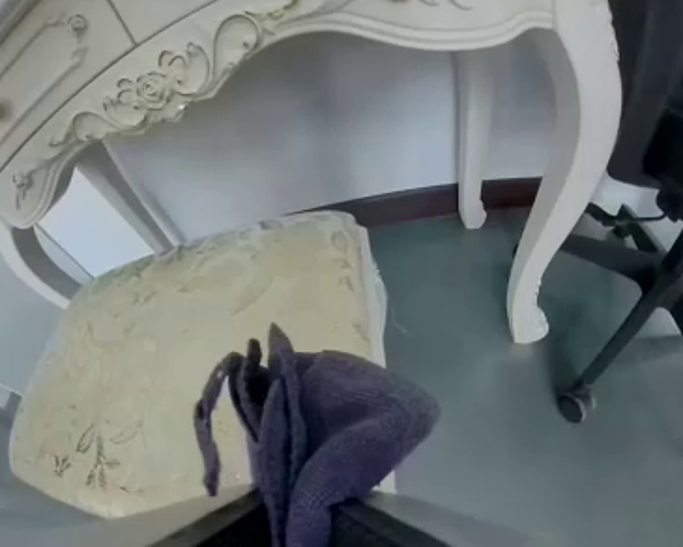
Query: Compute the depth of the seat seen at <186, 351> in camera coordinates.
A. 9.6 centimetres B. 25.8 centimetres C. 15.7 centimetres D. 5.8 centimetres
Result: C
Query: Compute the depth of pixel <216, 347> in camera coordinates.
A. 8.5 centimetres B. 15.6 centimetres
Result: B
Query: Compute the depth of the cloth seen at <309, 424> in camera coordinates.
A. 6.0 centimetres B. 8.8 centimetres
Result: B
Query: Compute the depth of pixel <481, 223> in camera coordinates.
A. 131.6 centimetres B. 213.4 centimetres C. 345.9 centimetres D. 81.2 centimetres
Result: D
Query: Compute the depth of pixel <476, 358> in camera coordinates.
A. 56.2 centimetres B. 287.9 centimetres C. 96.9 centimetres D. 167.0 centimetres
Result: A
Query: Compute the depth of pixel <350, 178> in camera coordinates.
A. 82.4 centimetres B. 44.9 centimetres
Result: A
